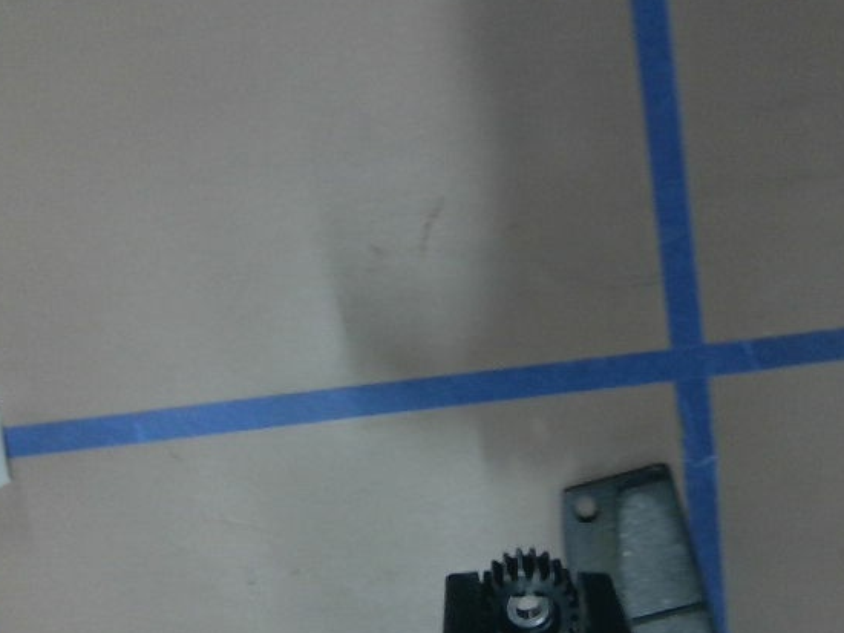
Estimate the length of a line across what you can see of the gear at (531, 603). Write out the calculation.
Real size ≈ 1.8 cm
Edges: (488, 605), (577, 602)
Size in the image = √((577 - 488)² + (605 - 602)²) = 89 px
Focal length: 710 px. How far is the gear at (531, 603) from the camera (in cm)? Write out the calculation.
Distance = focal length · real size / size in the image = 710 · 1.8 / 89 = 14.4 cm
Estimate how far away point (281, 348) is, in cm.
21.5
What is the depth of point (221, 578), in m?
0.231
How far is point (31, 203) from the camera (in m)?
0.206
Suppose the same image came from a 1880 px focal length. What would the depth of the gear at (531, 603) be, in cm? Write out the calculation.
Distance = focal length · real size / size in the image = 1880 · 1.8 / 89 = 38.0 cm
